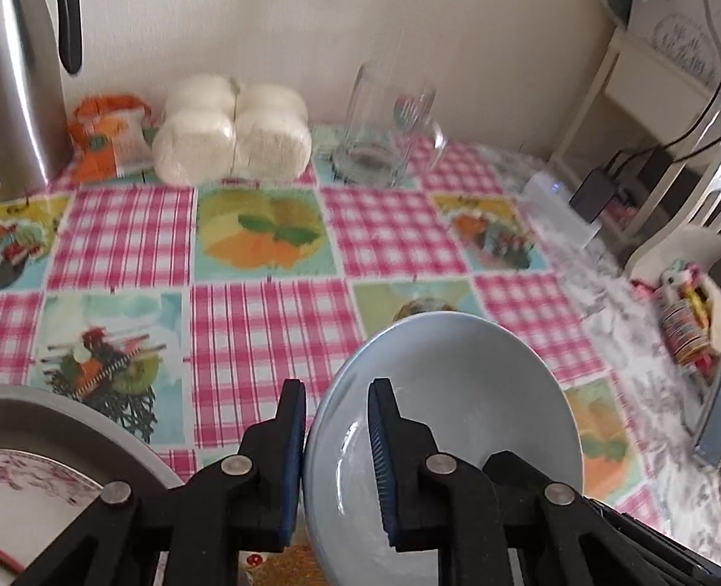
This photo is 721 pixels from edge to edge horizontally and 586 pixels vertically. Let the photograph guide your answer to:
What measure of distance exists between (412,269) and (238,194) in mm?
176

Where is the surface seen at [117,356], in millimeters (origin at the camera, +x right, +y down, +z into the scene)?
(-163, 44, 227)

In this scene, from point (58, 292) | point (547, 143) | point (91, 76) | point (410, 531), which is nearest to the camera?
point (410, 531)

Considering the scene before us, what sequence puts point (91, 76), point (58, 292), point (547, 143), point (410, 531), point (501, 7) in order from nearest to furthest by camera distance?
point (410, 531), point (58, 292), point (91, 76), point (501, 7), point (547, 143)

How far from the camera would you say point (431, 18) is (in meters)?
0.419

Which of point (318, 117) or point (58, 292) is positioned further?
point (318, 117)

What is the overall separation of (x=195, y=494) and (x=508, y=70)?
0.634 meters

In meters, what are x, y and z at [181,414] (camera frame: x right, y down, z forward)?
(-0.111, 0.077, 0.219)

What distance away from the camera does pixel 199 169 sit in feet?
1.062

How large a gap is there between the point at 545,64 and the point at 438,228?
38.3 cm

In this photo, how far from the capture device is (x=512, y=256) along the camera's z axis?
1.307 feet

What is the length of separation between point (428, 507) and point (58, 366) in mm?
257

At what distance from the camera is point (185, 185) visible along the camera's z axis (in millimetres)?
331

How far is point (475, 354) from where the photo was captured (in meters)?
0.152

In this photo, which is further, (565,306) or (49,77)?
(565,306)

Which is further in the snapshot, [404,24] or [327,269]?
[404,24]

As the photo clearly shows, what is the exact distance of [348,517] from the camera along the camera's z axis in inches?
4.69

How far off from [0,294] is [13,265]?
3.2 cm

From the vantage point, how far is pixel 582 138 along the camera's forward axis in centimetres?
59.5

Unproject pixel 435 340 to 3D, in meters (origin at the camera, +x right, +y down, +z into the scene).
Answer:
(0.029, 0.018, 0.148)

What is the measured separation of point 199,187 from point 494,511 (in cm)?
36.0

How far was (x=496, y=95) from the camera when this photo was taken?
0.535 metres

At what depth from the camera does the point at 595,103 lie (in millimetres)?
529
